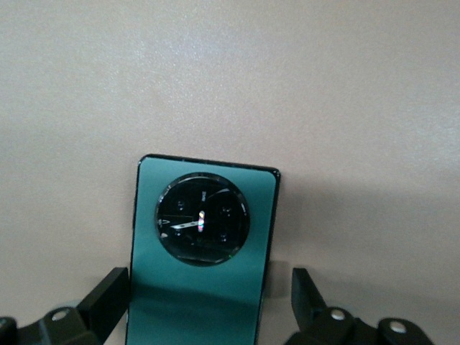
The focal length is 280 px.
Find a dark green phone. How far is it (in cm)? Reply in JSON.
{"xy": [205, 212], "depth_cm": 13.4}
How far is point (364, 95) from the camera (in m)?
0.141
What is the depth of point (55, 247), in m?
0.154
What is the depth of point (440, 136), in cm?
14.2
